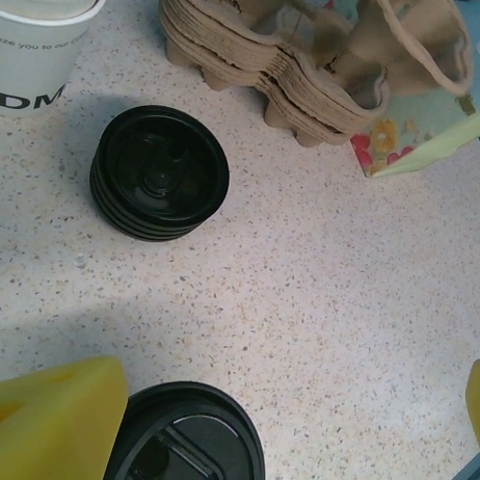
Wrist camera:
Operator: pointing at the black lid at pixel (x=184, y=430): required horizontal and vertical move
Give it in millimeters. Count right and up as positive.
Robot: -50, -90
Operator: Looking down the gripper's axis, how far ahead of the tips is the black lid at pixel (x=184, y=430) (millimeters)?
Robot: 52
